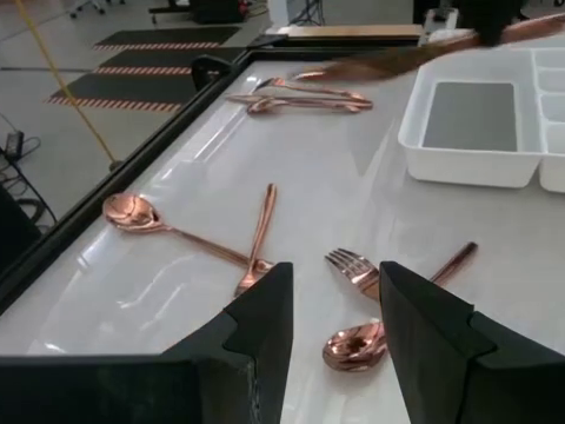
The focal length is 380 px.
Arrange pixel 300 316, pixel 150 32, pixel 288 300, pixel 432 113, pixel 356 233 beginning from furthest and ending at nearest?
pixel 150 32 > pixel 432 113 > pixel 356 233 > pixel 300 316 > pixel 288 300

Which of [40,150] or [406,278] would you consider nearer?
[406,278]

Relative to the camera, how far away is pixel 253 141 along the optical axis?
0.489 metres

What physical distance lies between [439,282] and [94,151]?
2481 millimetres

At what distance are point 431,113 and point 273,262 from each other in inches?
10.93

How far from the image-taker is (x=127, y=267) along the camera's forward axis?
1.194 feet

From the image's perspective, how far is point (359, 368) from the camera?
0.808ft

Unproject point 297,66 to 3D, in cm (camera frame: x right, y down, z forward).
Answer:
(2.5, -24.4, 64.1)

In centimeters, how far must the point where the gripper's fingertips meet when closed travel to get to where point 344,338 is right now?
16.4

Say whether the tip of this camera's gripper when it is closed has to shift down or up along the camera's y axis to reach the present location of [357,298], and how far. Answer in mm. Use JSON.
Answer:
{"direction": "down", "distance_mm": 47}

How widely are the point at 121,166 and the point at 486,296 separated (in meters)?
0.415

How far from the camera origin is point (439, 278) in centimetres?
29.0

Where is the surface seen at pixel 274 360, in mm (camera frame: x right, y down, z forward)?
(-1, 29, 73)

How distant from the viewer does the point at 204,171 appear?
460 millimetres

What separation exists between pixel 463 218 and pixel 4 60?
16.643 feet

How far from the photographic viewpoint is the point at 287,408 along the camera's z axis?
0.805 ft

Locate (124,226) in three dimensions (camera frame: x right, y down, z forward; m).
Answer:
(-0.158, 0.015, 0.393)

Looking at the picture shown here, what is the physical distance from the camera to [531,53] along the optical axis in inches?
17.42

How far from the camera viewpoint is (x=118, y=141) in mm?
2415

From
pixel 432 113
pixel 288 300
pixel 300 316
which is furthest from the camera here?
pixel 432 113

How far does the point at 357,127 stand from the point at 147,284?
0.301m

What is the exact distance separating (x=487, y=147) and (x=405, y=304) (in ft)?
1.224

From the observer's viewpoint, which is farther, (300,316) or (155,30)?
(155,30)

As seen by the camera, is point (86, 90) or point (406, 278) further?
point (86, 90)

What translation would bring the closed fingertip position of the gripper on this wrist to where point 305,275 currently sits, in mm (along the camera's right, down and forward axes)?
(2, 33, 212)

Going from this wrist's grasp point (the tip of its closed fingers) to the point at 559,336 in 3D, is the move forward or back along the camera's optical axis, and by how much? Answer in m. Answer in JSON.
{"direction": "forward", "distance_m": 0.134}

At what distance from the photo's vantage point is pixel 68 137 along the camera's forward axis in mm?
2589
